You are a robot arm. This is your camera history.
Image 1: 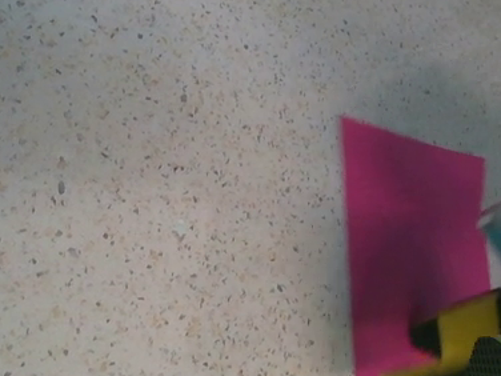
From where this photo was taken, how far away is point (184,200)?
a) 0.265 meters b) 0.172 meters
a
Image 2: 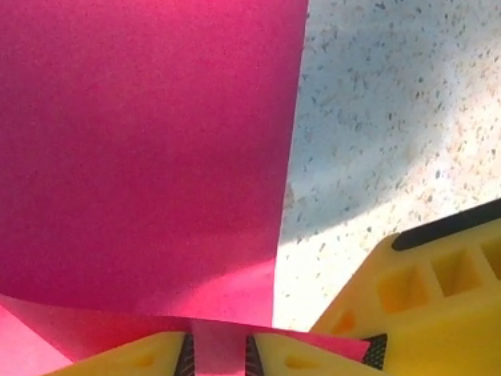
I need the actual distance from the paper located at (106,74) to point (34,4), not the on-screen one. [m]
0.020 meters.
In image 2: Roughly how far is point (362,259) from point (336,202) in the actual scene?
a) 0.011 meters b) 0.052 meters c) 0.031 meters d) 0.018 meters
c
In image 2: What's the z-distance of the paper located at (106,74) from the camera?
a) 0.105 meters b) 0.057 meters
a
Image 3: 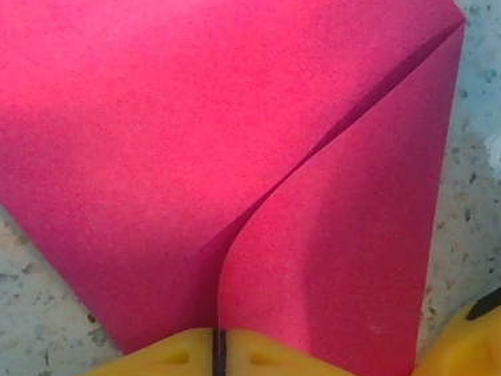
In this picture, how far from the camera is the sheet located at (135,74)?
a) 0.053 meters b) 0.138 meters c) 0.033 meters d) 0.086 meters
d
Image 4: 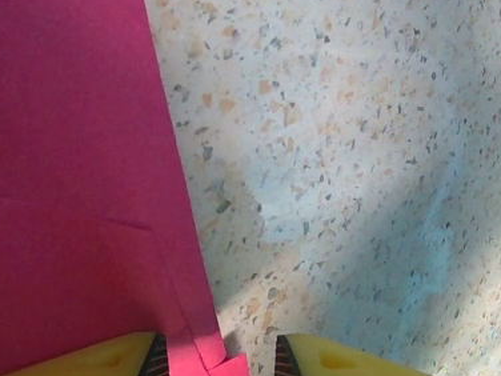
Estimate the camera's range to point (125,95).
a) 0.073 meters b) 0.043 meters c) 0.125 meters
a
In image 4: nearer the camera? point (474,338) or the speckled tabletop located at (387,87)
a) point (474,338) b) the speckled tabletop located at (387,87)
b
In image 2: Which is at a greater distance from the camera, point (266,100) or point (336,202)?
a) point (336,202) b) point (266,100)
a
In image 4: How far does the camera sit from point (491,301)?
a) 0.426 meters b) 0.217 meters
b
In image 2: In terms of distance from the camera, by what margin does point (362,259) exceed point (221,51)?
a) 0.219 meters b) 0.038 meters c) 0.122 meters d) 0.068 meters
d
